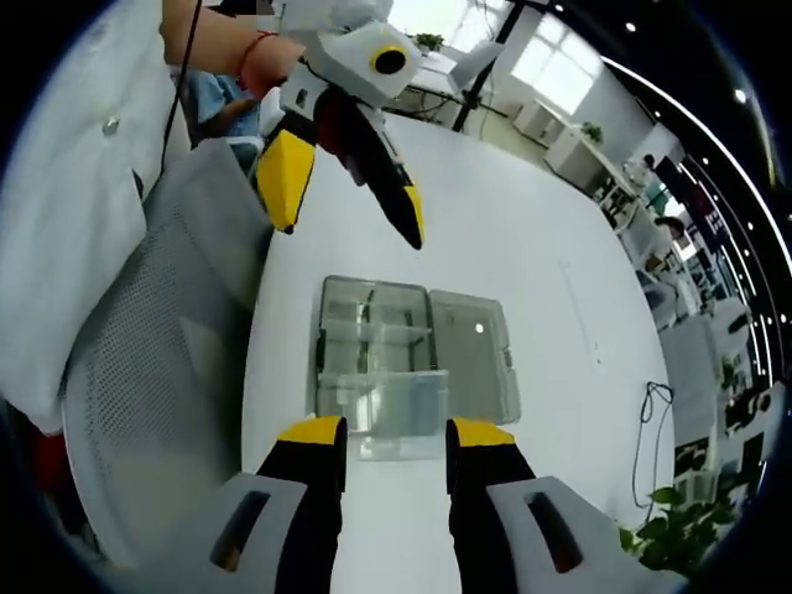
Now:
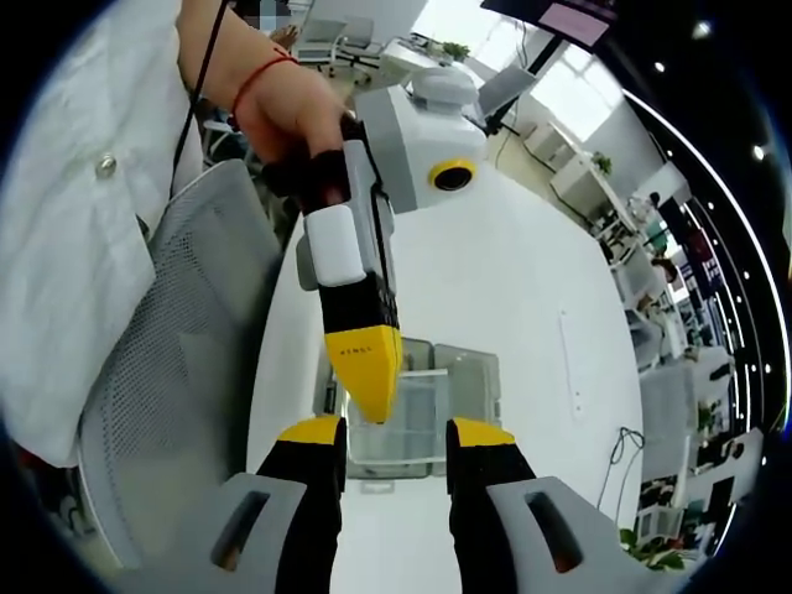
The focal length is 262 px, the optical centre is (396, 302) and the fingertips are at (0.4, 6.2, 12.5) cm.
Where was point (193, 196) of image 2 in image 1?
[182, 168]
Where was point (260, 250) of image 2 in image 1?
[250, 226]
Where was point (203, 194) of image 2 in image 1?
[191, 166]
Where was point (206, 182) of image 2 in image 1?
[193, 156]
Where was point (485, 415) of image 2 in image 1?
[495, 365]
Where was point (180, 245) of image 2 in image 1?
[171, 213]
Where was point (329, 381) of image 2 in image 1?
[319, 331]
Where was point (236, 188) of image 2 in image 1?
[221, 159]
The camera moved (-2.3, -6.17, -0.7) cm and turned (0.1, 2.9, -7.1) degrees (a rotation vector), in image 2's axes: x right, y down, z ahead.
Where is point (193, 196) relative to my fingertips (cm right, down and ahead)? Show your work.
In image 1: (182, 168)
Lens distortion: too large to triangulate
Depth ≈ 16.3 cm
Right of the camera ≈ -17.7 cm
Down from the camera ≈ -9.3 cm
Offset = (right, down, depth) − fingertips = (-17.7, -9.3, 16.3) − (0.4, 6.2, 12.5) = (-18.1, -15.5, 3.8) cm
Would the fingertips close on that exact spot? no
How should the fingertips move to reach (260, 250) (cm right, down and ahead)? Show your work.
In image 1: (250, 226)
Lens distortion: too large to triangulate
Depth ≈ 28.6 cm
Right of the camera ≈ -16.7 cm
Down from the camera ≈ -6.4 cm
Offset = (right, down, depth) − fingertips = (-16.7, -6.4, 28.6) − (0.4, 6.2, 12.5) = (-17.1, -12.6, 16.1) cm
Would the fingertips close on that exact spot? no
